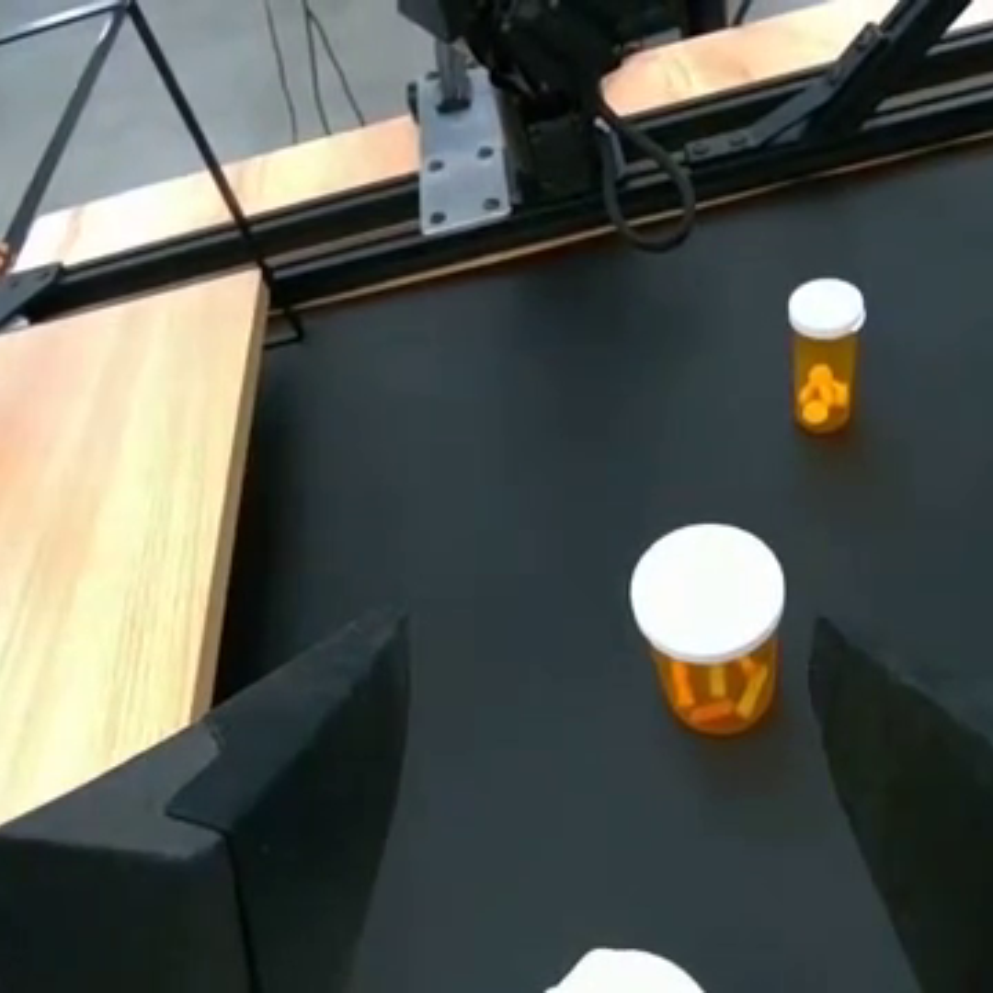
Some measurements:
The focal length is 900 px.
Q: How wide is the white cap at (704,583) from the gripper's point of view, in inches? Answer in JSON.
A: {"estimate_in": 1.7}
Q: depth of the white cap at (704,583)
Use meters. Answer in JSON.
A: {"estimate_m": 0.265}
